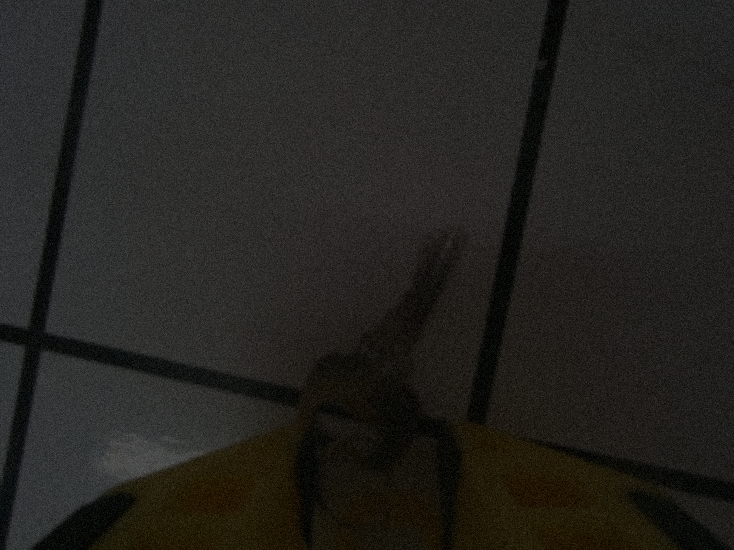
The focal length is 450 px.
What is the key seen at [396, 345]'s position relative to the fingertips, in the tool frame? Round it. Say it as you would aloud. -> right: zero centimetres, up: two centimetres and forward: one centimetre
